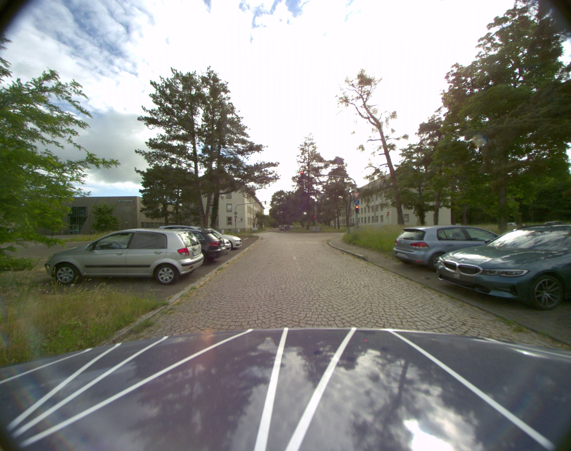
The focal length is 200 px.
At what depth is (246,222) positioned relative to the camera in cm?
5403

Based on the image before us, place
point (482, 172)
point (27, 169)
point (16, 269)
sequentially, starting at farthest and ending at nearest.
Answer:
point (482, 172) → point (16, 269) → point (27, 169)

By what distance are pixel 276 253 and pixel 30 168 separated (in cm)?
946

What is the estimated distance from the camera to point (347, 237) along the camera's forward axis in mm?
17167

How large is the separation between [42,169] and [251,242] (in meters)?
16.8

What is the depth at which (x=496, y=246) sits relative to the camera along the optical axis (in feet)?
16.7

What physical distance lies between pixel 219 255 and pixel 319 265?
4.08 metres

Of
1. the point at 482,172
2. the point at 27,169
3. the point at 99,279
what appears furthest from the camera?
the point at 482,172

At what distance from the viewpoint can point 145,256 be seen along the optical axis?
17.2 ft

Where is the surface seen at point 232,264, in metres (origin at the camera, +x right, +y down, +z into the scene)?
(-2.52, 1.72, 9.42)

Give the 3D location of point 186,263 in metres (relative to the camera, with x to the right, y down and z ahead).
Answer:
(-2.77, 1.01, 5.57)

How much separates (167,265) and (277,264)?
174 inches

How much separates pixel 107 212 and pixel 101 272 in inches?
1896

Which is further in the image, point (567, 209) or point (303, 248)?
point (567, 209)

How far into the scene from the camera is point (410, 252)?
21.8 feet

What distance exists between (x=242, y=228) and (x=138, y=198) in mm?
28728

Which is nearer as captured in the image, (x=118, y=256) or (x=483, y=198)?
(x=118, y=256)

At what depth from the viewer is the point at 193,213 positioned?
4765 centimetres

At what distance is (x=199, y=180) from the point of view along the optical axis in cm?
2076

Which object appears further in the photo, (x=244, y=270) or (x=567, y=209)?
(x=567, y=209)

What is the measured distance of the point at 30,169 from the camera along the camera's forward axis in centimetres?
414

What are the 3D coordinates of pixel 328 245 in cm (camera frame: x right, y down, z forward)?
(339, 143, 1624)

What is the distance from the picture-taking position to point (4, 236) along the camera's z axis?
4.70 m
